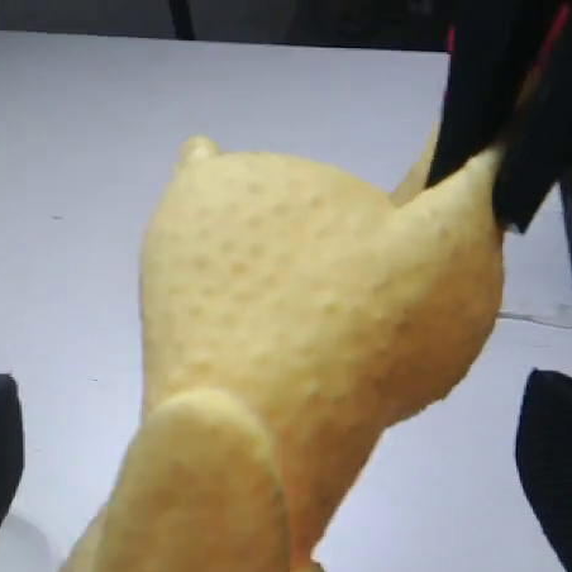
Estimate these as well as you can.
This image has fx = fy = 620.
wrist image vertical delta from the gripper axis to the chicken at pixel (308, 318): up 3 centimetres
